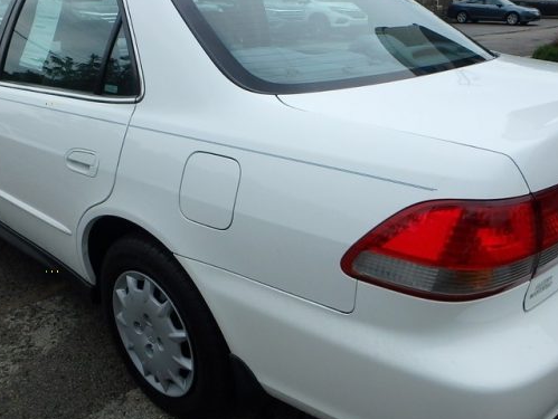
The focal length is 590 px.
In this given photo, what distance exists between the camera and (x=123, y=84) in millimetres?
2071

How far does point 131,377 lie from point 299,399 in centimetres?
100

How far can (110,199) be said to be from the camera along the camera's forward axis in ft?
6.67

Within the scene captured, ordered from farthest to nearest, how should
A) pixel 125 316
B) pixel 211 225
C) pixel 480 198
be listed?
pixel 125 316
pixel 211 225
pixel 480 198

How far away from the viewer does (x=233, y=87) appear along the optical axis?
68.6 inches

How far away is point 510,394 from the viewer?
1359 millimetres

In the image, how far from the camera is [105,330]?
2.83m

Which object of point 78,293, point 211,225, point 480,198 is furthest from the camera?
point 78,293

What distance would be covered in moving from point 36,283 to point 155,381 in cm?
142

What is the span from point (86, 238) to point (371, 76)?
1230 mm

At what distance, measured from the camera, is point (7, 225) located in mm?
2921

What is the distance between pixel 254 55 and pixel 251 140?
0.42 metres

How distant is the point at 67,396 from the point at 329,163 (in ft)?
5.21

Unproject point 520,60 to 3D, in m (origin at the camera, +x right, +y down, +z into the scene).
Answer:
(1.01, -0.62, 2.49)

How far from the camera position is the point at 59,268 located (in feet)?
8.55

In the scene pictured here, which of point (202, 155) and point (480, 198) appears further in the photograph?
point (202, 155)

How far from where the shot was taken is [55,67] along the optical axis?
2.43 m

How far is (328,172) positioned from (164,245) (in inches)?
26.1

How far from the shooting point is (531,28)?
25405 mm

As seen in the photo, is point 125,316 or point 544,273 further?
point 125,316

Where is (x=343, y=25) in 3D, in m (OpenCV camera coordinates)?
(0.25, -0.71, 2.27)

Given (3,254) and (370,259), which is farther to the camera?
(3,254)

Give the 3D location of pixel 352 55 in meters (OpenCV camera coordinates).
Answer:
(0.26, -0.54, 2.07)
